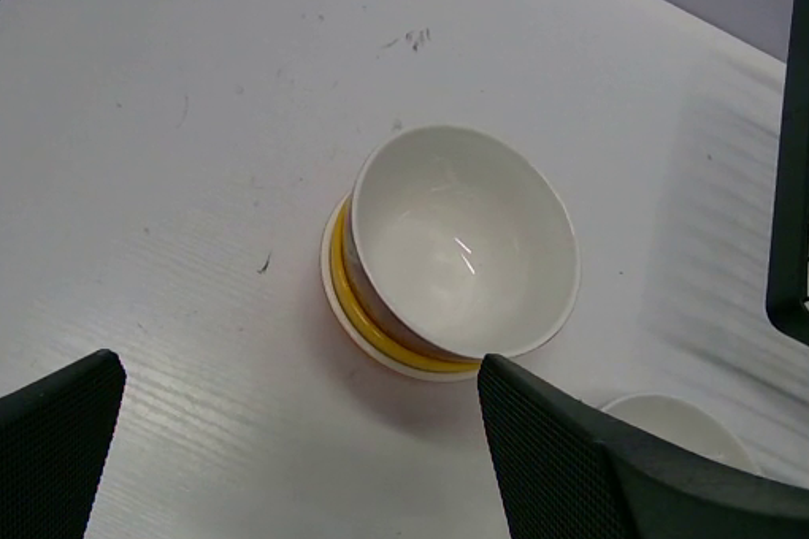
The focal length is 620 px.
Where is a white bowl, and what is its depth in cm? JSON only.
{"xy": [460, 248], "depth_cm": 32.9}
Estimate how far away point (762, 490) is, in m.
0.070
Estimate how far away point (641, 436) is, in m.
0.093
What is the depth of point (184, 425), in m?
0.319
